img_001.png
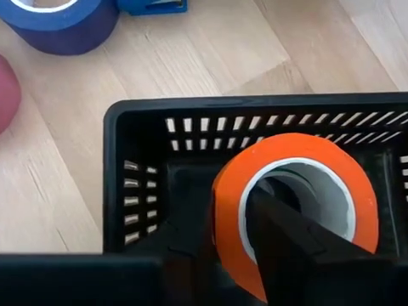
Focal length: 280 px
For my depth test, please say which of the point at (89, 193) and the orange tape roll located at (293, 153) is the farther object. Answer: That would be the point at (89, 193).
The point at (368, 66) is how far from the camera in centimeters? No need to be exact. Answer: Roughly 16 cm from the viewpoint.
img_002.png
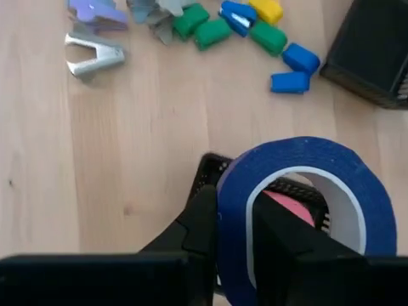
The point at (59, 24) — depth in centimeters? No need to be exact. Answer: 29 cm, roughly.
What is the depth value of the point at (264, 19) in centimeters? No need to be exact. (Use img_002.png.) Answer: It's about 28 cm away.
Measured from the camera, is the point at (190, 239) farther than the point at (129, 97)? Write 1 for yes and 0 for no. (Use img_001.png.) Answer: 0
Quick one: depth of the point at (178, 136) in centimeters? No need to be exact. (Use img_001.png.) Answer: About 11 cm.
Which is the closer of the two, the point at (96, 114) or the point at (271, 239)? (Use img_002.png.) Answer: The point at (271, 239) is closer to the camera.
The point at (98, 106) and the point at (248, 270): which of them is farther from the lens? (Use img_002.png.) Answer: Farther: the point at (98, 106)
